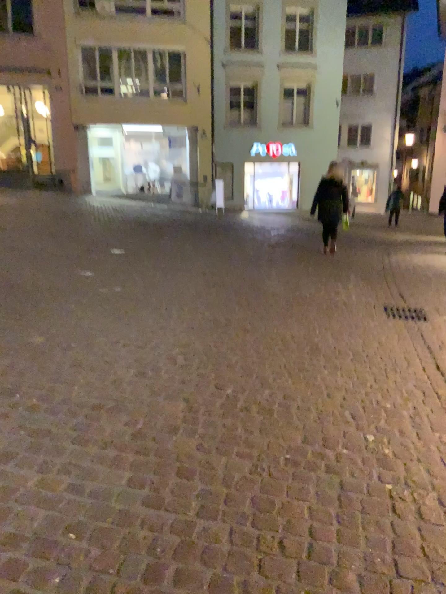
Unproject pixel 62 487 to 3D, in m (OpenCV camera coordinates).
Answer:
(-0.63, 0.78, 1.96)

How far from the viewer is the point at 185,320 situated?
4.15m

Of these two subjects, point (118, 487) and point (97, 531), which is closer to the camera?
point (97, 531)

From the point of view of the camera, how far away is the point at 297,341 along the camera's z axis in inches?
150

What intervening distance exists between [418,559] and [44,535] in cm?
130

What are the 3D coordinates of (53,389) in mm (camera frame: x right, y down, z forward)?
(-947, 559, 2783)

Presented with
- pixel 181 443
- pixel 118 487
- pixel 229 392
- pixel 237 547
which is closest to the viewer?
pixel 237 547

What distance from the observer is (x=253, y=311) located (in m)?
4.53

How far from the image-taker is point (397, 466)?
7.32ft

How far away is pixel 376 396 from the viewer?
2955 millimetres

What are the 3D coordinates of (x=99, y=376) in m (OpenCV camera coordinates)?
(-0.74, 0.52, 2.99)

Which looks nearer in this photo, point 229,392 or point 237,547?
point 237,547

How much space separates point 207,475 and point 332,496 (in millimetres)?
521

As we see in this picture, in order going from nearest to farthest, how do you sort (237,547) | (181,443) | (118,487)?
(237,547) → (118,487) → (181,443)

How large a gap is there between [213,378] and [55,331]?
1366mm

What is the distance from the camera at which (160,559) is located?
1.63 metres

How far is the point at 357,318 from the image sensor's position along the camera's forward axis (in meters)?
4.46

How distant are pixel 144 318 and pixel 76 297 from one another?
0.88 m

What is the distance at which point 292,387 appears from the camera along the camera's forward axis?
3008 mm

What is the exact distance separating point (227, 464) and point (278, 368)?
1.16 m

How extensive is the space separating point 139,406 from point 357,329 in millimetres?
2195

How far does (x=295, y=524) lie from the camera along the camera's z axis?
6.03 ft

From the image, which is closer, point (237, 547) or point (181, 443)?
point (237, 547)
